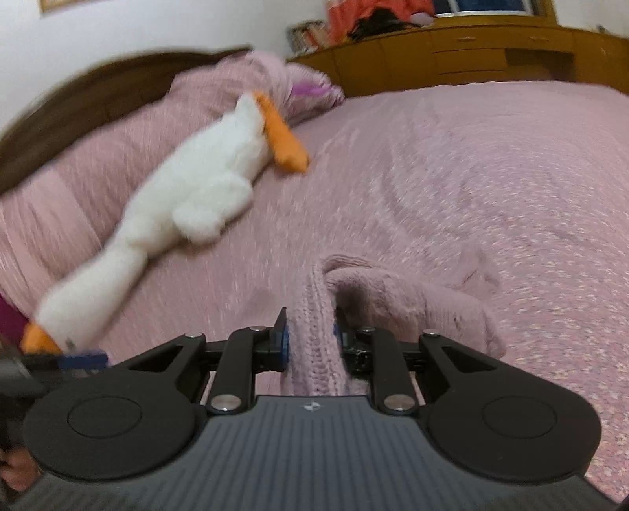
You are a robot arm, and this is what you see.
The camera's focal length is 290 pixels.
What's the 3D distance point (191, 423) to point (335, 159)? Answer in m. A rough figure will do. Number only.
0.71

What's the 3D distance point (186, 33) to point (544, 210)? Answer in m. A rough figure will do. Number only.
1.86

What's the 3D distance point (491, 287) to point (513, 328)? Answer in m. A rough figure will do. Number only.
0.06

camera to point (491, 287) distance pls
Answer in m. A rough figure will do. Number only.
0.28

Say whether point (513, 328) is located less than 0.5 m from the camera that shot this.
yes

